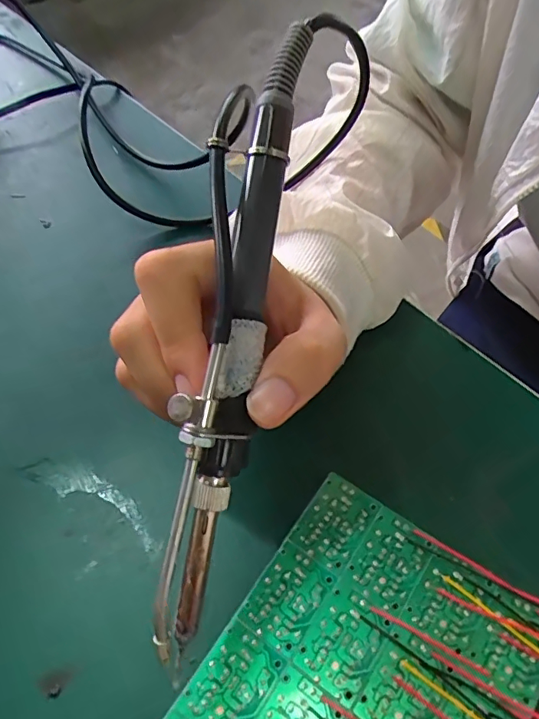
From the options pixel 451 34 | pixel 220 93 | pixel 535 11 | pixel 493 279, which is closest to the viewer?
pixel 535 11

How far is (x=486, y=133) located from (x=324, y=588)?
10.07 inches

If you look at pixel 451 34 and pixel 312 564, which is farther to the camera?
pixel 451 34

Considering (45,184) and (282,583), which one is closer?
(282,583)

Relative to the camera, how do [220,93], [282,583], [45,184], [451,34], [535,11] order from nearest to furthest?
[282,583] → [535,11] → [451,34] → [45,184] → [220,93]

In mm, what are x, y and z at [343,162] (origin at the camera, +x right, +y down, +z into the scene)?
(40, -106, 273)

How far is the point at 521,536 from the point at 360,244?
0.151 meters

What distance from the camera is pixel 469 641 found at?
185 millimetres

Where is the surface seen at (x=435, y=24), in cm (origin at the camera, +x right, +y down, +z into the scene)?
(8.9, -17.8, 27.1)

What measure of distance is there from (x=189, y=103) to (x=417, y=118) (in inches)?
57.91

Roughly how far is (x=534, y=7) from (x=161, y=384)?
0.237 meters

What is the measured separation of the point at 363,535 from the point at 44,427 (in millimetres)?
168

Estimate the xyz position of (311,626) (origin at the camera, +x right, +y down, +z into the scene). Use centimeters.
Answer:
(1.6, 10.1, 18.9)

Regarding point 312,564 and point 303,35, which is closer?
point 303,35

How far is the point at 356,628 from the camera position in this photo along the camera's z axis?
189 millimetres

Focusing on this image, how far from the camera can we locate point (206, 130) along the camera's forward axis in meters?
1.693

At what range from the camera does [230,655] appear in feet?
0.604

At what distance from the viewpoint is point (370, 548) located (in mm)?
203

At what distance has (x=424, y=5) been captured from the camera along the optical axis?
0.275 meters

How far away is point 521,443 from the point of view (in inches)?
9.57

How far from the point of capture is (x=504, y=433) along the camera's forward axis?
24.7 centimetres

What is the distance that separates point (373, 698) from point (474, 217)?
28.9cm

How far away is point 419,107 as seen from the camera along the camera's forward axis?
0.303 meters
